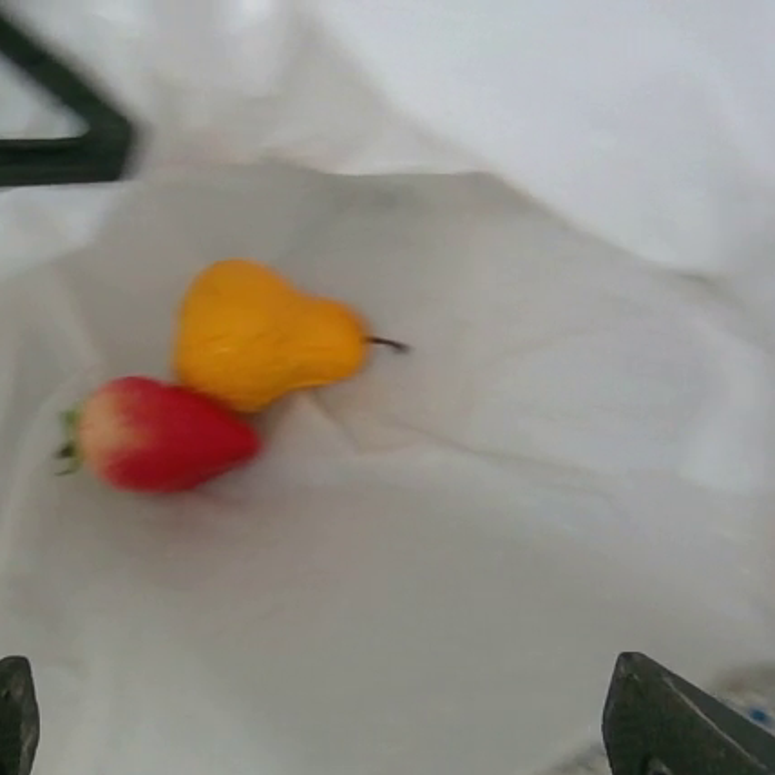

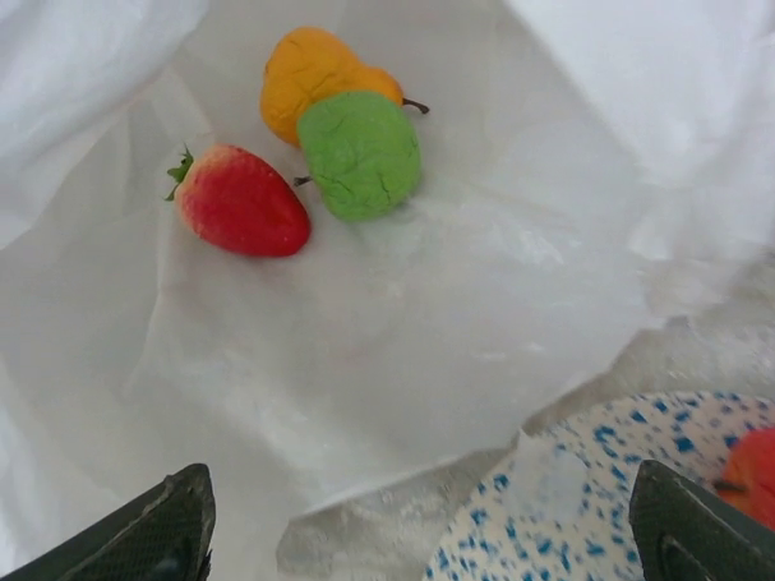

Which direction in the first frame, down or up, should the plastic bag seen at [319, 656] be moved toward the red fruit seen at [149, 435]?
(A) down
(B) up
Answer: (B)
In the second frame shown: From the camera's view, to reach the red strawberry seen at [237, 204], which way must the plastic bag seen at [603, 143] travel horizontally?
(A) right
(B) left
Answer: (B)
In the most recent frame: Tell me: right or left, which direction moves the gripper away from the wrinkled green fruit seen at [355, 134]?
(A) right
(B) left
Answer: (A)
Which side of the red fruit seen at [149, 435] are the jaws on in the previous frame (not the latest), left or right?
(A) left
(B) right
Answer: (B)
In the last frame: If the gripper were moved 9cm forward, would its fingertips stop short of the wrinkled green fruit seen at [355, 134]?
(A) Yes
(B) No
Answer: (A)
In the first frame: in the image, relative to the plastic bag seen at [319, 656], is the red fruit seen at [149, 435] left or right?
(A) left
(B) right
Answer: (A)
